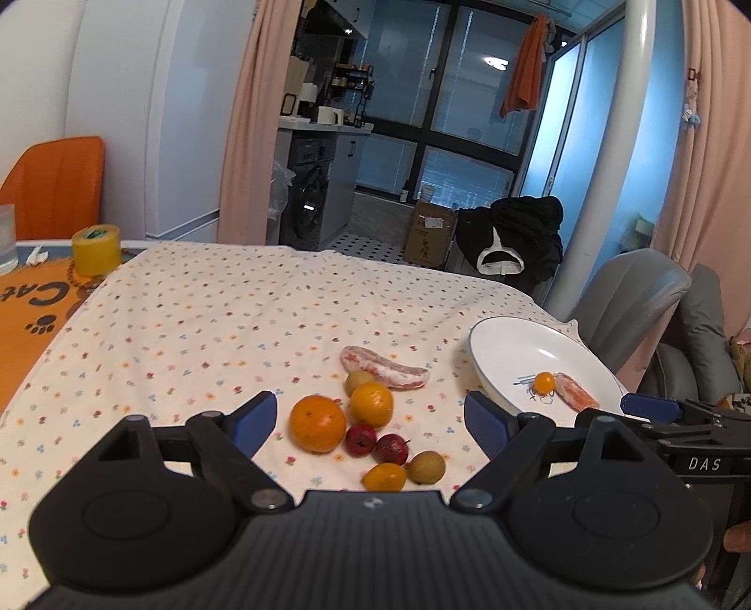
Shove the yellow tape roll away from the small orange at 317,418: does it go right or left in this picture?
left
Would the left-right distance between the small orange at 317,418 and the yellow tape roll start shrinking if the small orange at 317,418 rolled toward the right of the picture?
no
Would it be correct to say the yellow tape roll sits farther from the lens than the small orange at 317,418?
yes
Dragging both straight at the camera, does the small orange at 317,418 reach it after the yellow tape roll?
no
